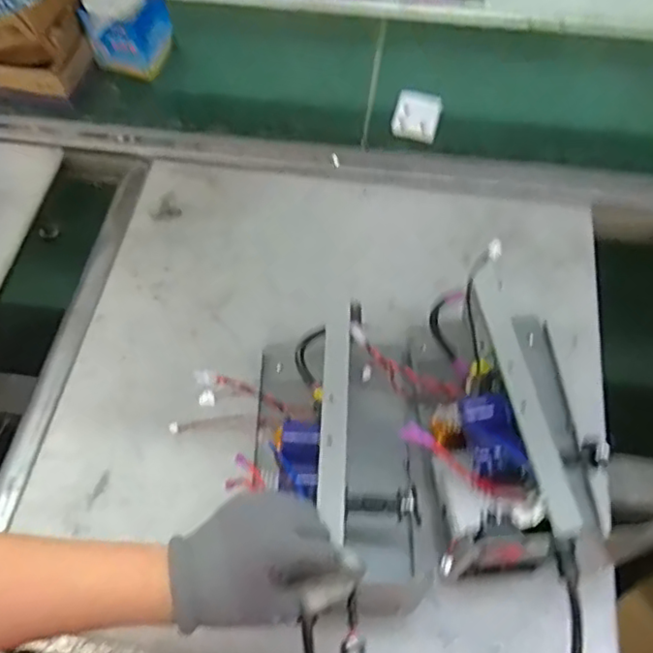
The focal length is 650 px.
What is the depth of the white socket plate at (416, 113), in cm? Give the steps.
Edges: (422, 92), (411, 140)
Real size ≈ 7.0 cm
Size in the image = √((422 - 411)² + (140 - 92)²) = 49 px
Depth = focal length × real size / size in the image = 650 × 7.0 / 49 = 92.9 cm
